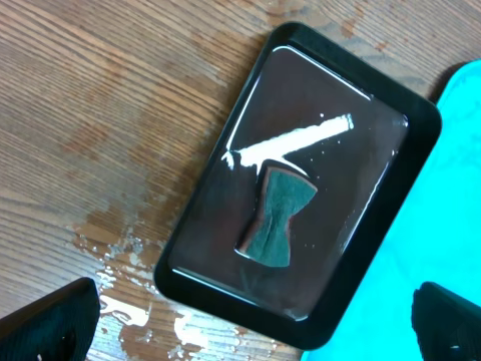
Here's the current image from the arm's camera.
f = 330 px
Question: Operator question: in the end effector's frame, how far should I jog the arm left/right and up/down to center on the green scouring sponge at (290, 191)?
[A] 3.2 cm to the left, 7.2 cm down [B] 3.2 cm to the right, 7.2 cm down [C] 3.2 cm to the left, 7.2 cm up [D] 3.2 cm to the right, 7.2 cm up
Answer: B

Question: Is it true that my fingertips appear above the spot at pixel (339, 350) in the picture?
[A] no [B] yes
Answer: B

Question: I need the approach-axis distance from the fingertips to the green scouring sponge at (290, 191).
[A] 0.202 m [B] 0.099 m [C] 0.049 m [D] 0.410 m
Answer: A

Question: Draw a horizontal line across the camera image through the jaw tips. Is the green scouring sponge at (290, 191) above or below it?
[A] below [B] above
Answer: B

